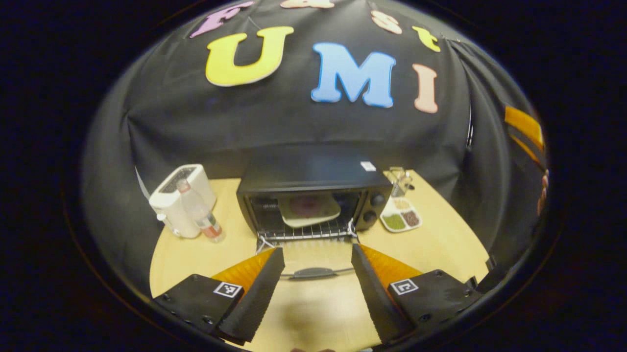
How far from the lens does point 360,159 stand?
1.438ft

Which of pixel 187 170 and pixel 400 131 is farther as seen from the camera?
pixel 400 131

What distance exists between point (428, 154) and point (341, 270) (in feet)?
2.66

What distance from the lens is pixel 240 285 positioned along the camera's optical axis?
0.219ft

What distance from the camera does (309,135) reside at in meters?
0.59

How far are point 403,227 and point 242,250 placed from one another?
1.608ft

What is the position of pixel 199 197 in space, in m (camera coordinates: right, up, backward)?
(-0.271, -0.054, -0.301)

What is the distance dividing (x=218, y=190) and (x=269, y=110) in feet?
1.39

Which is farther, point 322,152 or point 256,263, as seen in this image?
point 322,152

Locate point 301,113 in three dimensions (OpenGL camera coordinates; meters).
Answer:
(-0.041, 0.270, -0.534)

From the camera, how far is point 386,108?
0.56 m

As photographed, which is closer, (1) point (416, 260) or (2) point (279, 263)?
(2) point (279, 263)

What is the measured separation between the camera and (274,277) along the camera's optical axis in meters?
0.10

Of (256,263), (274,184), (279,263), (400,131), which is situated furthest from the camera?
(400,131)

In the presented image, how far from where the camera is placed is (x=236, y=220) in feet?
1.49

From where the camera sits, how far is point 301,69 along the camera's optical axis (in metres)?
0.43

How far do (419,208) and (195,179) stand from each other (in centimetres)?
80.1

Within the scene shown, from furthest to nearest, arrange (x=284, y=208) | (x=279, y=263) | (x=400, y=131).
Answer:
1. (x=400, y=131)
2. (x=284, y=208)
3. (x=279, y=263)

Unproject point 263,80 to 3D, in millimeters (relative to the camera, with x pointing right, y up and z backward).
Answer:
(-174, 391, -432)

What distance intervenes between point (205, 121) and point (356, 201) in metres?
0.62

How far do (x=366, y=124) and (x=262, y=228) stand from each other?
1.895 ft

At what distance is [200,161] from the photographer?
56.5cm

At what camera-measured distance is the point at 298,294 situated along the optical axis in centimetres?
26.1
